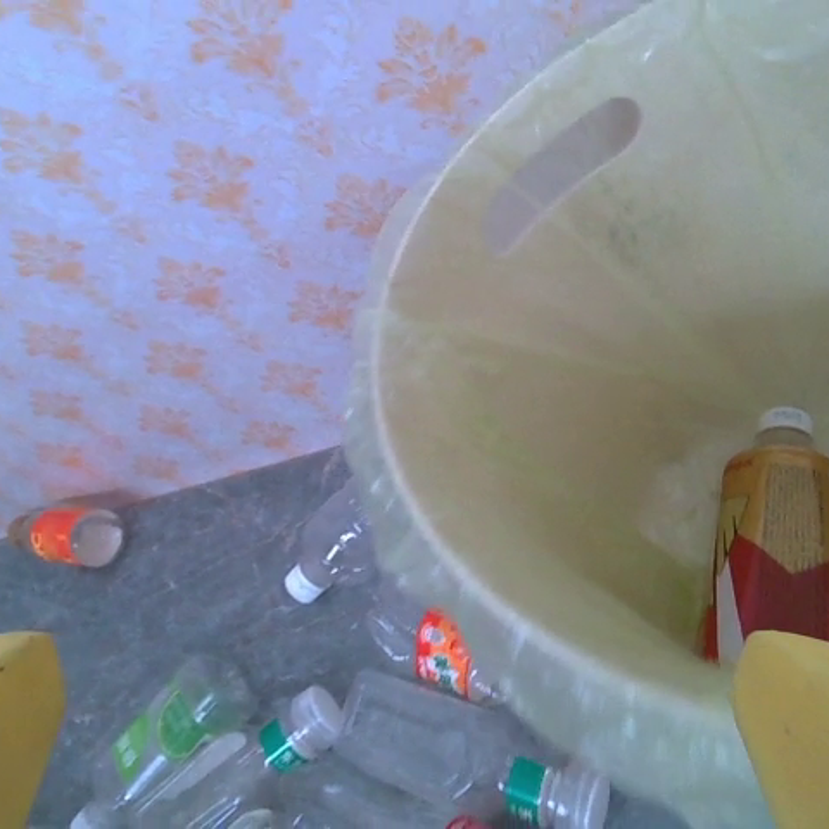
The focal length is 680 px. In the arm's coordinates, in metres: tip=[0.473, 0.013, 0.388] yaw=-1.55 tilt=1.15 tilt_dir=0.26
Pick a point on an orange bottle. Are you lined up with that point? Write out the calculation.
Orange bottle: pixel (781, 570)
Where the gripper would land if lowered vertically: (573, 754)
Error right in the image ~ 0.063 m
Error up in the image ~ 0.106 m
Image right, in the arm's axes = (cos(yaw), sin(yaw)) = (cos(-1.55), sin(-1.55)) = (0.021, -1.000)
Image up, in the arm's axes = (-sin(yaw), cos(yaw)) = (1.000, 0.021)
Move = error right * image right + error up * image up = 0.063 * (0.021, -1.000) + 0.106 * (1.000, 0.021) = (0.107, -0.061) m
New position = tip + move = (0.473, 0.013) + (0.107, -0.061) = (0.580, -0.048) m
Distance to move = sqrt(0.107**2 + (-0.061)**2) = 0.123 m
Lined up (within 0.02 m)? 0.123 >= 0.02, so no
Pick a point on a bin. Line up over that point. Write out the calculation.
Bin: pixel (683, 240)
Where the gripper would land if lowered vertically: (573, 754)
Error right in the image ~ 0.066 m
Error up in the image ~ 0.235 m
Image right, in the arm's axes = (cos(yaw), sin(yaw)) = (cos(-1.55), sin(-1.55)) = (0.021, -1.000)
Image up, in the arm's axes = (-sin(yaw), cos(yaw)) = (1.000, 0.021)
Move = error right * image right + error up * image up = 0.066 * (0.021, -1.000) + 0.235 * (1.000, 0.021) = (0.236, -0.061) m
New position = tip + move = (0.473, 0.013) + (0.236, -0.061) = (0.709, -0.048) m
Distance to move = sqrt(0.236**2 + (-0.061)**2) = 0.244 m
Lined up before moving (within 0.02 m)? 0.244 >= 0.02, so no
